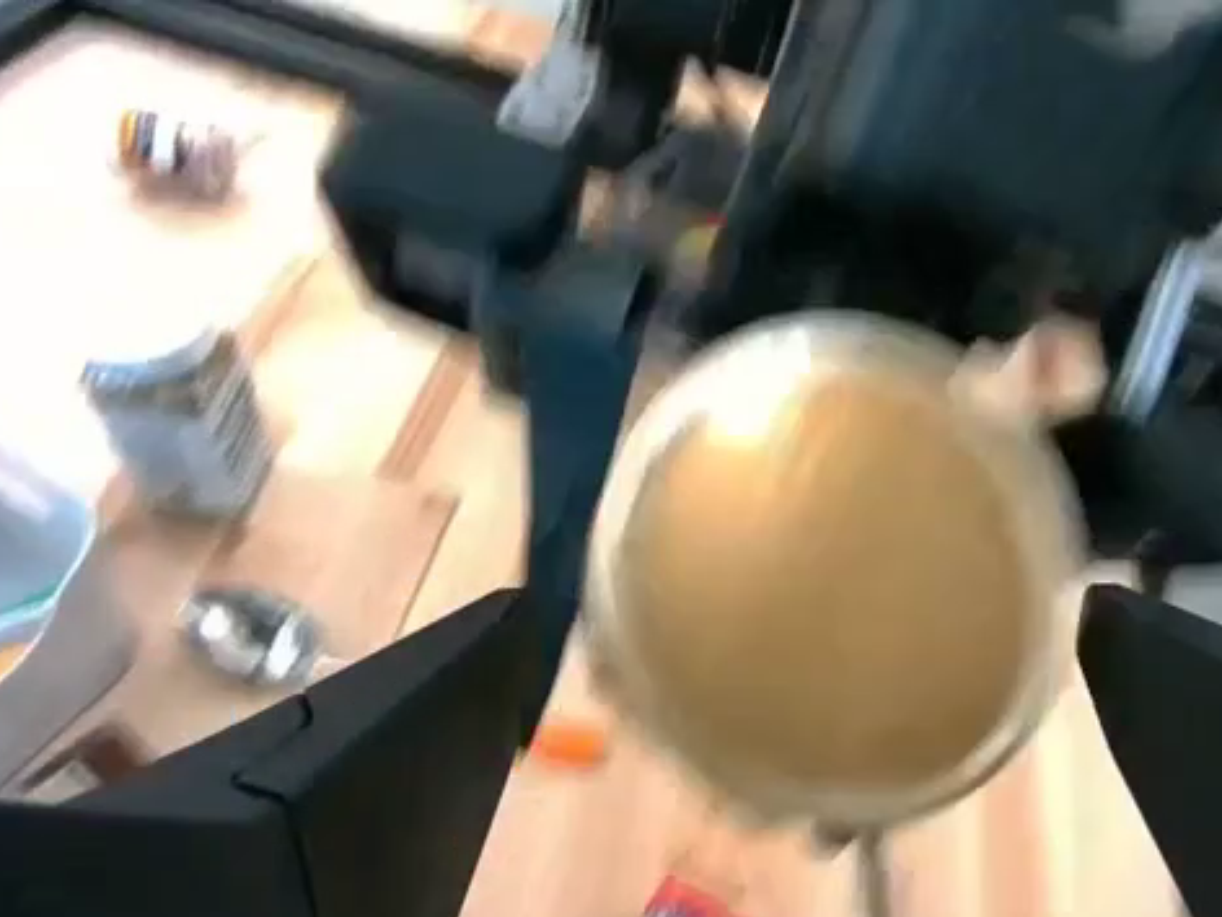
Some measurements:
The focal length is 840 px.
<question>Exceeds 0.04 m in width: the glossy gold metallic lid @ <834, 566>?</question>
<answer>Yes.</answer>
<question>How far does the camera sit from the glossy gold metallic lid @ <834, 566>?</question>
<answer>100 mm.</answer>
